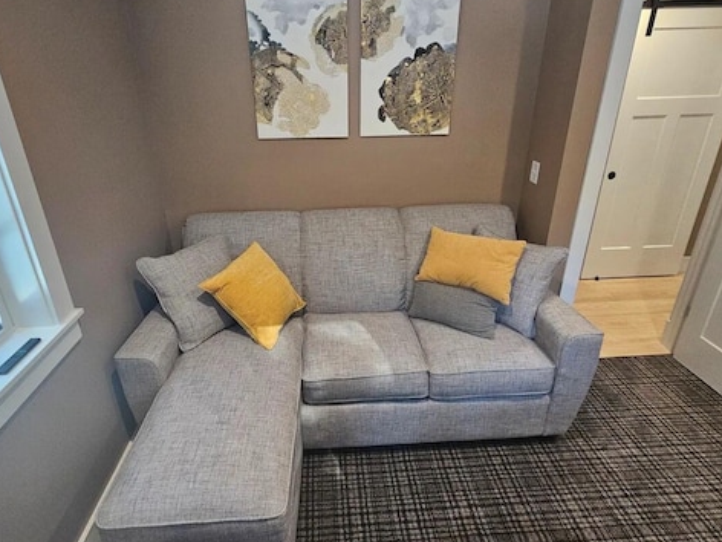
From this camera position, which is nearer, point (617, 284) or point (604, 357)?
point (604, 357)

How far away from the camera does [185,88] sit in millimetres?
2066

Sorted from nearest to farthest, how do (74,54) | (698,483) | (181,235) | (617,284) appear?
(74,54)
(698,483)
(181,235)
(617,284)

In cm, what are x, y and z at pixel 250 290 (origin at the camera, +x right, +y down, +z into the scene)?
(-53, 8, 187)

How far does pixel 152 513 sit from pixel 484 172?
232cm

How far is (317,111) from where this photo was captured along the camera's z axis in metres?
2.20

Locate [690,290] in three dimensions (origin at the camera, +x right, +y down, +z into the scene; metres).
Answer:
(1.88, 0.10, 2.46)

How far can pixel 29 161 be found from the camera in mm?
1208

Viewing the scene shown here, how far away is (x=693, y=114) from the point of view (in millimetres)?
3021

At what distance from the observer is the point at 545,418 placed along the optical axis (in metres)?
1.94

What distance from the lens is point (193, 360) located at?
5.68ft

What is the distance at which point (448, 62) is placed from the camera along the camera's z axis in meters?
2.18

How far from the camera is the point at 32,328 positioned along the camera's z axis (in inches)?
51.0

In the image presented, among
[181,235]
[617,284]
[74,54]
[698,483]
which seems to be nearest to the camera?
[74,54]

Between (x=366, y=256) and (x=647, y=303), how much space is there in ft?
7.66

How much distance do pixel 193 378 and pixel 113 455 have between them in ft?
1.72

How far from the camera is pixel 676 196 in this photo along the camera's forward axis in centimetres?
329

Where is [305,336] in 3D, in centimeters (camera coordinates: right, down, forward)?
(-29, 32, 199)

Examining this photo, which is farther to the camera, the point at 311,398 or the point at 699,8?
the point at 699,8

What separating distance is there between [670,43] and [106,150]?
3.57m

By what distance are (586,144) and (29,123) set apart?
2397 millimetres

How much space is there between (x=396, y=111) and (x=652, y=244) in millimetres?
2545
